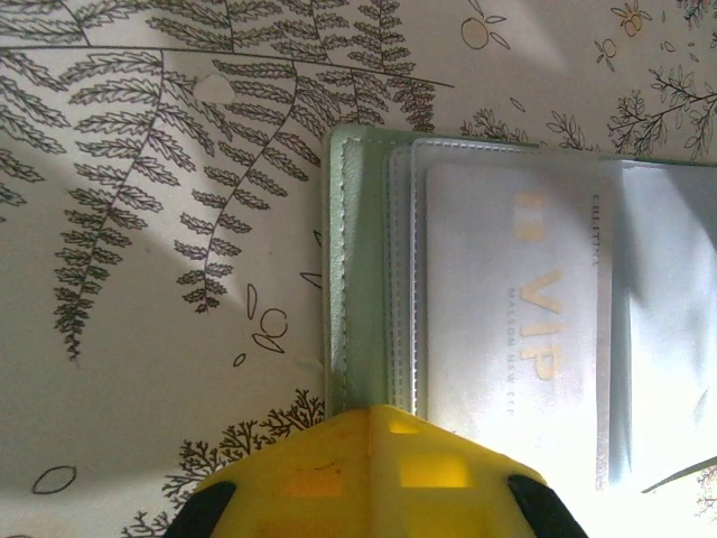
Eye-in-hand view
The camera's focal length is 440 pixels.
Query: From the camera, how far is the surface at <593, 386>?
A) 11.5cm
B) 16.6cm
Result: A) 11.5cm
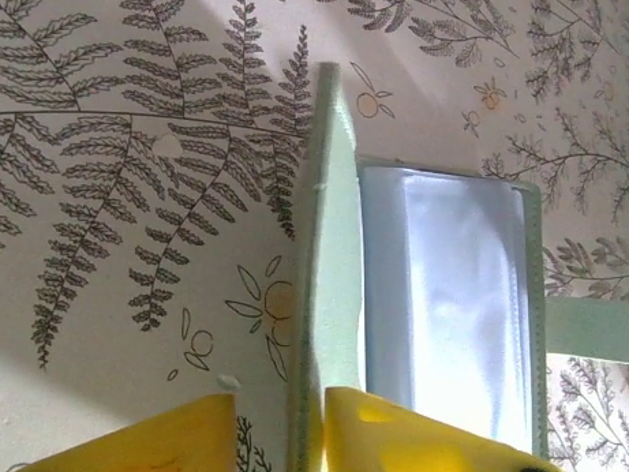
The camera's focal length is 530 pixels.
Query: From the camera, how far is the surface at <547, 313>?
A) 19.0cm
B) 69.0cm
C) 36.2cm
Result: A) 19.0cm
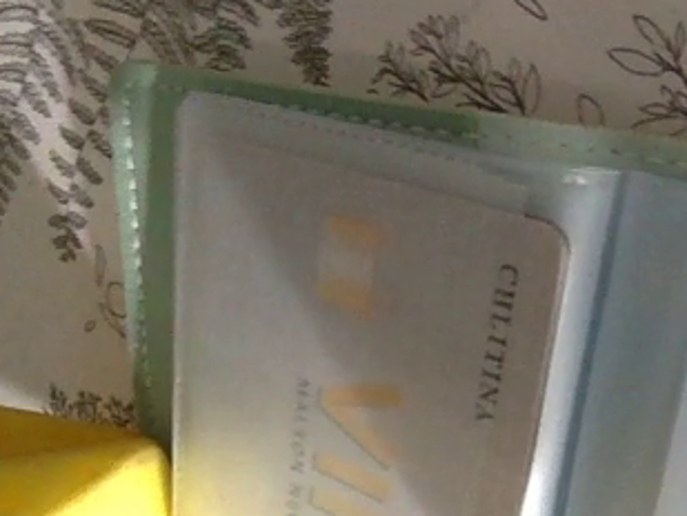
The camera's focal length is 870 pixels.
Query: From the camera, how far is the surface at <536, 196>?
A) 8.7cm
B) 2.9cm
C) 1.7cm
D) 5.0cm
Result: A) 8.7cm
